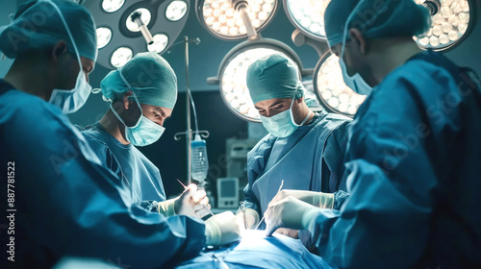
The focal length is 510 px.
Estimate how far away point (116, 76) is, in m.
1.596
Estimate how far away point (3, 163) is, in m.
0.991
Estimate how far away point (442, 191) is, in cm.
98.1
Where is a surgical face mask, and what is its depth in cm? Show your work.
Position in the image: (357, 77)
Edges: (347, 17), (359, 93)
Size in the image = √((359 - 347)² + (93 - 17)²) = 77 px
Actual size ≈ 17.9 cm
Distance from the camera = focal length · actual size / size in the image = 510 · 17.9 / 77 = 118.6 cm
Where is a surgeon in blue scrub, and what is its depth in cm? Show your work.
Position in the image: (291, 142)
Edges: (280, 54), (297, 234)
Size in the image = √((297 - 280)² + (234 - 54)²) = 181 px
Actual size ≈ 56.2 cm
Distance from the camera = focal length · actual size / size in the image = 510 · 56.2 / 181 = 158.4 cm
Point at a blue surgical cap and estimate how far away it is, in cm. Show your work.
Position in the image: (143, 81)
Edges: (103, 79), (176, 83)
Size in the image = √((176 - 103)² + (83 - 79)²) = 73 px
Actual size ≈ 22.7 cm
Distance from the camera = focal length · actual size / size in the image = 510 · 22.7 / 73 = 158.6 cm
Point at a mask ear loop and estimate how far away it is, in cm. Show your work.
Position in the image: (134, 95)
Edges: (120, 68), (139, 123)
Size in the image = √((139 - 120)² + (123 - 68)²) = 58 px
Actual size ≈ 17.9 cm
Distance from the camera = focal length · actual size / size in the image = 510 · 17.9 / 58 = 157.4 cm
